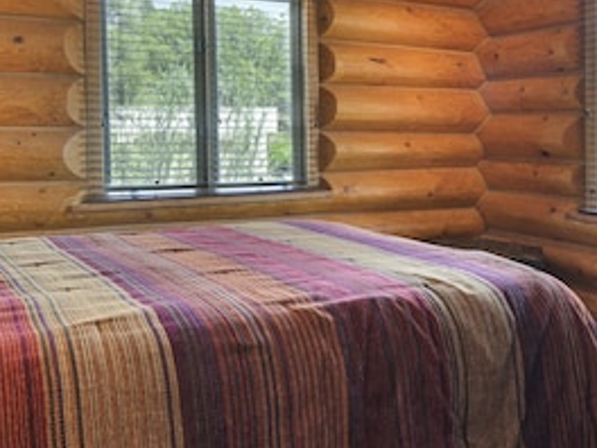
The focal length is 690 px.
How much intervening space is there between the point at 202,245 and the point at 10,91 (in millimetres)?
1408

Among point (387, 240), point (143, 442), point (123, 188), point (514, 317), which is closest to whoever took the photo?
point (143, 442)

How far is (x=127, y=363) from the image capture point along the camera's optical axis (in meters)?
1.46

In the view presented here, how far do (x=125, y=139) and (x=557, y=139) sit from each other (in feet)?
8.01

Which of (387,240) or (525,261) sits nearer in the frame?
(387,240)

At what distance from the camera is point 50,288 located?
6.24 ft

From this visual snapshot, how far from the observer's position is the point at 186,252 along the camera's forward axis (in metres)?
2.44

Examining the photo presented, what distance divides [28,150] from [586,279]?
305cm

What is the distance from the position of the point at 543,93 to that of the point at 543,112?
0.36ft

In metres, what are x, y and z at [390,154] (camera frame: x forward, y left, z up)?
(4.25, -0.58, 0.44)

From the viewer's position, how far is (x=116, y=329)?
1.54 meters

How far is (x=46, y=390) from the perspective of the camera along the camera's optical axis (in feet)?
4.58

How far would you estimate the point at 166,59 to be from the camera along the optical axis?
145 inches

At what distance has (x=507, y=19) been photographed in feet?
13.8

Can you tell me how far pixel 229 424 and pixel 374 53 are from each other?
3.04 meters

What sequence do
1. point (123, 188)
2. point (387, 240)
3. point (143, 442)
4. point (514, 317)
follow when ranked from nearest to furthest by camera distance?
point (143, 442)
point (514, 317)
point (387, 240)
point (123, 188)

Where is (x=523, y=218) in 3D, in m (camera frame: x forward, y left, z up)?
(4.30, -1.42, 0.05)

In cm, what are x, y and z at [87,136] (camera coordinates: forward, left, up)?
(349, 104, 45)

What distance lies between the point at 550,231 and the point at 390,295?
2.69 metres

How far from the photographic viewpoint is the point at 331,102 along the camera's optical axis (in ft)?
13.2

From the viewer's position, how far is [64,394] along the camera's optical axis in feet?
4.60

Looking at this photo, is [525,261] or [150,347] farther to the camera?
[525,261]

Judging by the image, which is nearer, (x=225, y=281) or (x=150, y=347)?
(x=150, y=347)
